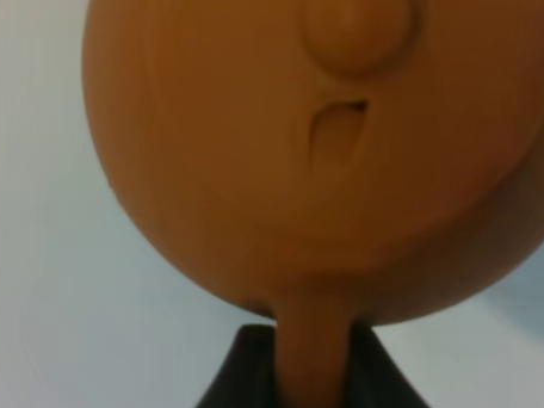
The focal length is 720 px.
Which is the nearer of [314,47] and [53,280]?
[314,47]

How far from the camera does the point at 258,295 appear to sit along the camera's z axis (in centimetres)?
10.2

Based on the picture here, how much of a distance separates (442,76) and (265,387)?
4.9cm

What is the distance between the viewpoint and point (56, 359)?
29.9 centimetres

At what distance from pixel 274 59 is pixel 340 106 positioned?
0.037 ft

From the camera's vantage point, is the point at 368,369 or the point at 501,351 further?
the point at 501,351

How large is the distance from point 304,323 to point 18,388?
0.770 feet

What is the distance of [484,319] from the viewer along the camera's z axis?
216 millimetres

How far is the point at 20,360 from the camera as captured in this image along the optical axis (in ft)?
0.981

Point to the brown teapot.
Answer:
[347,100]

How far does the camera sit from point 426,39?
9.9 centimetres

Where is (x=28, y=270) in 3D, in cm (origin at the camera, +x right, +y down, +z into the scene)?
(-9.5, 2.6, 28.7)

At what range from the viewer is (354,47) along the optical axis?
0.096 m

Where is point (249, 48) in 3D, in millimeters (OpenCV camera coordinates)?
(-3, -21, 99)

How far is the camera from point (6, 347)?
0.298m

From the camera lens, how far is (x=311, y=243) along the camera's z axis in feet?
0.323

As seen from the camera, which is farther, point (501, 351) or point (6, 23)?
point (6, 23)
